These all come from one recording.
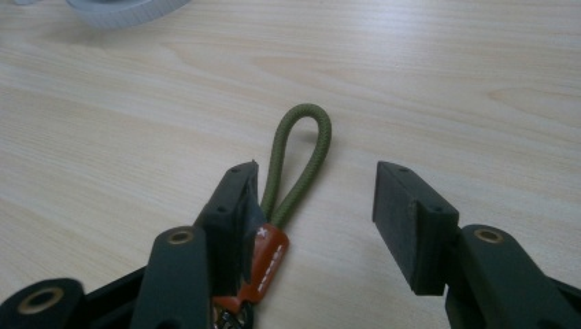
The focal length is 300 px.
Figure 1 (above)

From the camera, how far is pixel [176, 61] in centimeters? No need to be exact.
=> The distance from the camera to pixel [176, 61] is 23 centimeters.
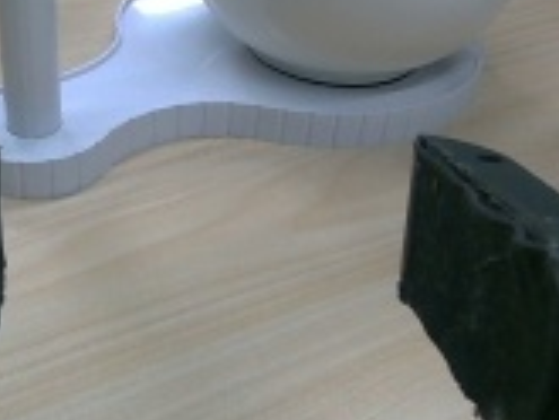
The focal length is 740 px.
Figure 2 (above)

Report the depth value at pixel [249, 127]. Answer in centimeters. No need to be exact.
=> The photo places pixel [249, 127] at a depth of 29 centimeters.
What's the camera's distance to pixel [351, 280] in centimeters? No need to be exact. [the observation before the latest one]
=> The estimated depth of pixel [351, 280] from the camera is 13 centimeters.
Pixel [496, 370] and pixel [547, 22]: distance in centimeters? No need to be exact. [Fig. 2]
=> As the crow flies, pixel [496, 370] to pixel [547, 22] is 37 centimeters.
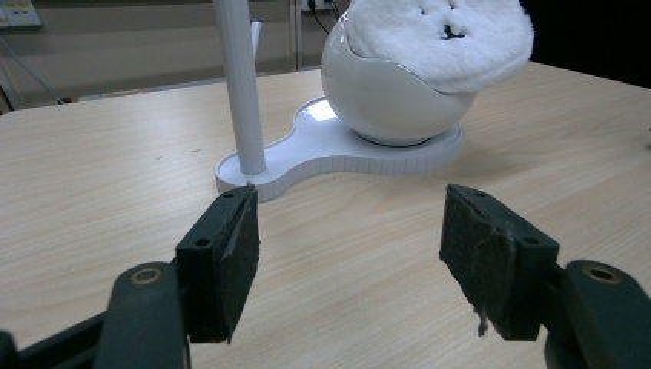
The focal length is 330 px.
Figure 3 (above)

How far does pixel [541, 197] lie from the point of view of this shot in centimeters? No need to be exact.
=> From the lens, pixel [541, 197] is about 25 centimeters away.
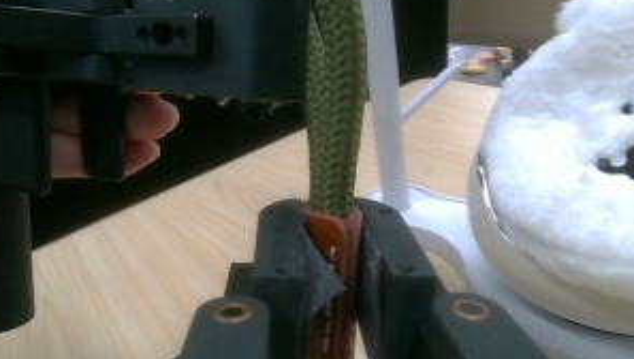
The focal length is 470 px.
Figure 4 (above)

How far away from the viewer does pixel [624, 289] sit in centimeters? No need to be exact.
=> The z-distance from the camera to pixel [624, 289] is 16 centimeters.
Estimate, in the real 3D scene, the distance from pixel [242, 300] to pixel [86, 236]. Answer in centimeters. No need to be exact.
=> The segment joining pixel [242, 300] and pixel [86, 236] has a length of 40 centimeters.
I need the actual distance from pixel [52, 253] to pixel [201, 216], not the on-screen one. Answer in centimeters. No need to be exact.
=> The vector from pixel [52, 253] to pixel [201, 216] has a length of 14 centimeters.
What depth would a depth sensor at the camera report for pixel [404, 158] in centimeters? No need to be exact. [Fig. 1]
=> The photo places pixel [404, 158] at a depth of 15 centimeters.
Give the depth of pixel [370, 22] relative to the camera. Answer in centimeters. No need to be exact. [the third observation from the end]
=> Measured from the camera, pixel [370, 22] is 26 centimeters away.
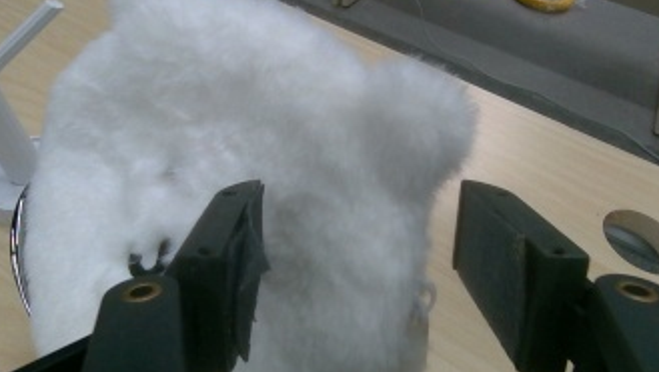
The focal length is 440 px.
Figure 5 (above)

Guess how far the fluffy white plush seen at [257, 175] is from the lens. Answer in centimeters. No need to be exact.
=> From where the picture was taken, the fluffy white plush seen at [257, 175] is about 11 centimeters away.
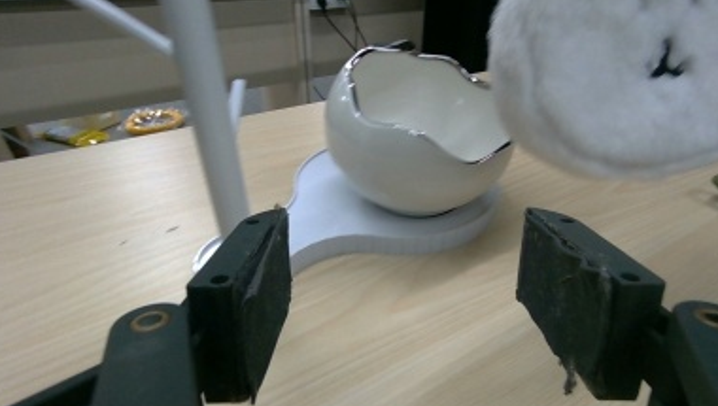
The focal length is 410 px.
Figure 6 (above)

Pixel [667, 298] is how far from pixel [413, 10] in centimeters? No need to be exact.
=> The estimated distance from pixel [667, 298] to pixel [413, 10] is 179 centimeters.
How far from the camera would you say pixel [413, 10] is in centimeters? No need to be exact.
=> In this image, the depth of pixel [413, 10] is roughly 179 centimeters.
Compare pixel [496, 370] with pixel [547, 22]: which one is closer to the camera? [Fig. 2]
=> Looking at pixel [496, 370] and pixel [547, 22], what sits nearer the lens is pixel [496, 370].
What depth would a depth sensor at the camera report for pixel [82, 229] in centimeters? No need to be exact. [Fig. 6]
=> From where the picture was taken, pixel [82, 229] is about 31 centimeters away.
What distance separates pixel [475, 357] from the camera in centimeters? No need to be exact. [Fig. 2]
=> The range from the camera to pixel [475, 357] is 9 centimeters.
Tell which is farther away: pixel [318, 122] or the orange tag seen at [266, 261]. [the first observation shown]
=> Of pixel [318, 122] and the orange tag seen at [266, 261], the one farther from the camera is pixel [318, 122].
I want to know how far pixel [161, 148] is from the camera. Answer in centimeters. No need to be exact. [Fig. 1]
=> Measured from the camera, pixel [161, 148] is 19 centimeters away.
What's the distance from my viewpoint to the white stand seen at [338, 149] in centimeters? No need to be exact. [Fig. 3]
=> From the lens, the white stand seen at [338, 149] is about 29 centimeters away.
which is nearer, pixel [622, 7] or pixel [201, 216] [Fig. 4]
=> Between pixel [622, 7] and pixel [201, 216], the lens is nearest to pixel [622, 7].
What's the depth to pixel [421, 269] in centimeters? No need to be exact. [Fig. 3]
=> The photo places pixel [421, 269] at a depth of 19 centimeters.
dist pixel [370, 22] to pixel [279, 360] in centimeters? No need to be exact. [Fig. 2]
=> The distance from pixel [370, 22] to pixel [279, 360] is 13 centimeters.
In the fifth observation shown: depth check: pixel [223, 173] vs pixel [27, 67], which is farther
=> Seen from the camera, of pixel [223, 173] and pixel [27, 67] the further one is pixel [27, 67].
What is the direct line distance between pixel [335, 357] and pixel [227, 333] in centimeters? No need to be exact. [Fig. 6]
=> Taking depth into account, pixel [335, 357] and pixel [227, 333] are 15 centimeters apart.
